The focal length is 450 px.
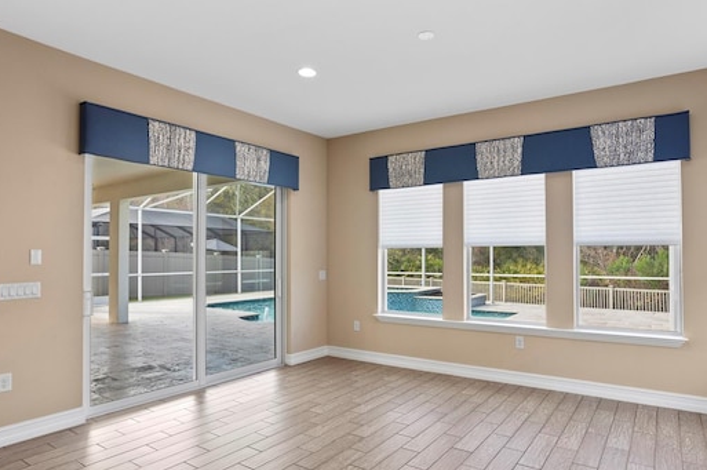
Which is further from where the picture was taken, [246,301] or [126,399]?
[246,301]

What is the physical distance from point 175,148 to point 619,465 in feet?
14.5

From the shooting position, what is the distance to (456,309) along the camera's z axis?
5.12 meters

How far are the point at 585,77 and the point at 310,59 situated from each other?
2.46m

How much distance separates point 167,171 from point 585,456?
431cm

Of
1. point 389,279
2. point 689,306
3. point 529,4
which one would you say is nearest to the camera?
point 529,4

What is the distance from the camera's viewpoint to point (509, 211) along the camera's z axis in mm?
4834

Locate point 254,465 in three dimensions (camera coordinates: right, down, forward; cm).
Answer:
(-65, 151, 288)

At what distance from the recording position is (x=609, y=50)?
355 centimetres

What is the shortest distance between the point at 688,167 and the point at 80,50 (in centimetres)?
516

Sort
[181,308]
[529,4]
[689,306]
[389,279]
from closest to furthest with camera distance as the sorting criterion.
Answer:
1. [529,4]
2. [689,306]
3. [181,308]
4. [389,279]

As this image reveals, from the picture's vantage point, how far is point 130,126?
157 inches

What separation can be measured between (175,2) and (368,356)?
4.33 meters

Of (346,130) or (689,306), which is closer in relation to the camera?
(689,306)

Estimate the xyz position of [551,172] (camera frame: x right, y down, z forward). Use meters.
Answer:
(2.02, -0.62, 4.54)

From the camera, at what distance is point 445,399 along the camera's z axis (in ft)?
13.8

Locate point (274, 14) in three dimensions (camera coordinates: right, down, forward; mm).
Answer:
(-523, -1472, 3101)

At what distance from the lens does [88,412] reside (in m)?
3.72

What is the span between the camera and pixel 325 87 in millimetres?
4383

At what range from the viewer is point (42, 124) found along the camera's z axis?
139 inches

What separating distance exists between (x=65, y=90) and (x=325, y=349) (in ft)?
13.5

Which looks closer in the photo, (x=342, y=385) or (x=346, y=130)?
(x=342, y=385)

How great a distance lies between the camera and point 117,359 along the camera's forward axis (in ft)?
13.5
